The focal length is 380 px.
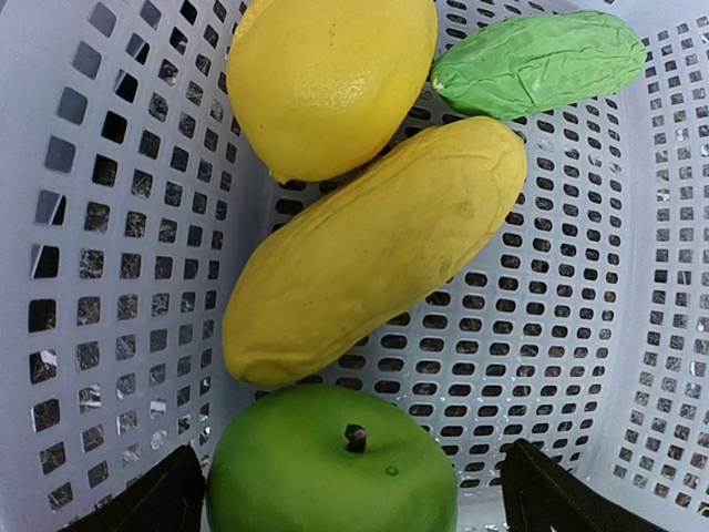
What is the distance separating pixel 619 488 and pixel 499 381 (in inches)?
3.89

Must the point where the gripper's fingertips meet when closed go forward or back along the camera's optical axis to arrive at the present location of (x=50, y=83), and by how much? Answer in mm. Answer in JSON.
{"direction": "back", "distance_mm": 37}

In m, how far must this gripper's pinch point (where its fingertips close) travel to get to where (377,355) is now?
0.059

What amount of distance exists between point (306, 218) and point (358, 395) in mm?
54

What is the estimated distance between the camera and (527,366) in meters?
0.157

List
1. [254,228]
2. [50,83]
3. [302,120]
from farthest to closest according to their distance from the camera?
[254,228] > [302,120] > [50,83]

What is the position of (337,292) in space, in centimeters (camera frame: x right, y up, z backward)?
(-0.2, -0.7, -10.2)

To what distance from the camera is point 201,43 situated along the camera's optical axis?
9.8 centimetres

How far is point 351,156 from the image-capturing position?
0.366ft

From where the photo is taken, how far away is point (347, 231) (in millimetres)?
104

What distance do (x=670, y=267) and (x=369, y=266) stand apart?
152mm

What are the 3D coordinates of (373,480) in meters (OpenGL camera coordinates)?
(0.007, -0.048, -0.077)

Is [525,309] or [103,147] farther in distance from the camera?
[525,309]

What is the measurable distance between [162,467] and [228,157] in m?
0.101

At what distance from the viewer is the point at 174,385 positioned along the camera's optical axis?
113 millimetres

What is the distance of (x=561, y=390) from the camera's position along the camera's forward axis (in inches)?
6.15

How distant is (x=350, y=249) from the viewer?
0.103 metres

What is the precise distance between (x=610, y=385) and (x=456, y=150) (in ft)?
0.495

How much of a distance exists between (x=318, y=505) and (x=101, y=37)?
0.116 m

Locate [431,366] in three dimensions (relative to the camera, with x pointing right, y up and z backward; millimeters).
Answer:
(36, -41, -153)

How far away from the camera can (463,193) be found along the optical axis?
10.6 centimetres

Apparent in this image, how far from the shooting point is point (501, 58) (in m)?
0.115

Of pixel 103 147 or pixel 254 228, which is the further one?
pixel 254 228

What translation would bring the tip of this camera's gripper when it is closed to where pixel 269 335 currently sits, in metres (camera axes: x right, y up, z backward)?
(-0.023, 0.035, -0.010)

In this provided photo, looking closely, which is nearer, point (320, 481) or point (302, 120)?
point (320, 481)

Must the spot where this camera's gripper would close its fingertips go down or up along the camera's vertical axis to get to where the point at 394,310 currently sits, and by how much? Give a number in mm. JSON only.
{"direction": "up", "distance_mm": 41}

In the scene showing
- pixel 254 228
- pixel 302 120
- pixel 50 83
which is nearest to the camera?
pixel 50 83
